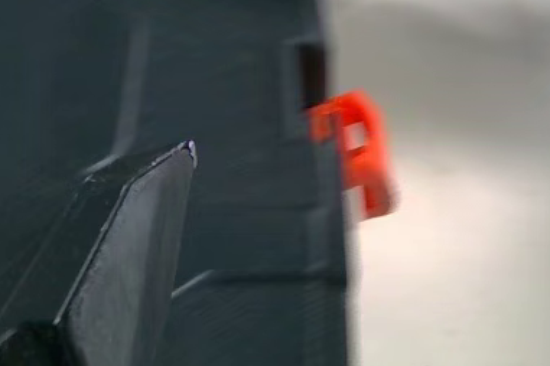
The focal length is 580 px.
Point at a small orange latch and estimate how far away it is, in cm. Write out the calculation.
Position in the image: (351, 108)
Edge pixels: (330, 100), (392, 194)
Size in the image = √((392 - 330)² + (194 - 100)²) = 113 px
Real size ≈ 3.6 cm
Depth = focal length × real size / size in the image = 580 × 3.6 / 113 = 18.5 cm
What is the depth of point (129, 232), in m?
0.072
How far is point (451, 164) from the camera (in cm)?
22.0
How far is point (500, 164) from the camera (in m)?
0.226
